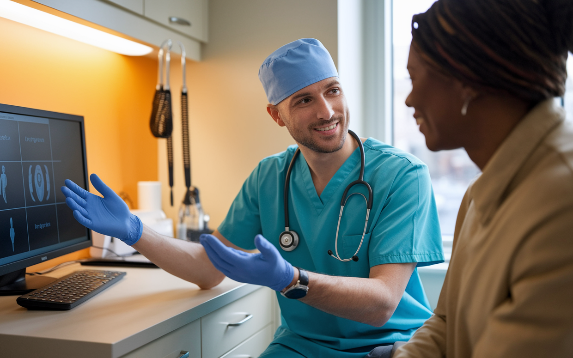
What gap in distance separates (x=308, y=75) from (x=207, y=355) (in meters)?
0.87

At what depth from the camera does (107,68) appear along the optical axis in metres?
1.85

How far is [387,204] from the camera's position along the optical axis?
119 cm

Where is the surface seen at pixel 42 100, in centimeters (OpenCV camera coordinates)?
(-88, -28, 154)

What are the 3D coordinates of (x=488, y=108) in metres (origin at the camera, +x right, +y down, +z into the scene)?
(0.30, -0.10, 0.62)

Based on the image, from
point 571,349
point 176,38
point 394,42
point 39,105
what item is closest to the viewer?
point 571,349

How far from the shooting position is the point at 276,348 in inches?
48.5

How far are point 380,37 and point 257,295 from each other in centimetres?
140

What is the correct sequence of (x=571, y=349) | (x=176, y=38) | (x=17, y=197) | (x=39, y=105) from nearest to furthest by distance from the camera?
(x=571, y=349) < (x=17, y=197) < (x=39, y=105) < (x=176, y=38)

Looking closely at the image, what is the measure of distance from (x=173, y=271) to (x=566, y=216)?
1067 millimetres

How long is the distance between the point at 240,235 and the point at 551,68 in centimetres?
105

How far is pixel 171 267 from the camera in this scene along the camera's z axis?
1287 millimetres

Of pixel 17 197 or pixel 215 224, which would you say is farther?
pixel 215 224

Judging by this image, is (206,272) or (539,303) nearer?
(539,303)

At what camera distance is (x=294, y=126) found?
133cm

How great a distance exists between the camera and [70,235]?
1.35 meters

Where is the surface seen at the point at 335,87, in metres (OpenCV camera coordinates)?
(0.16, -0.29, 1.35)

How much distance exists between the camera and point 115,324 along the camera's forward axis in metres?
0.98

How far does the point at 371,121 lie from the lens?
215 centimetres

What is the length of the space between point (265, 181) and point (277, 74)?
14.0 inches

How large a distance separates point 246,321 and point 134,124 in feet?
3.67

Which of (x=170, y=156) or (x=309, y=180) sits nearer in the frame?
(x=309, y=180)

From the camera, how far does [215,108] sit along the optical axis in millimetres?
1995
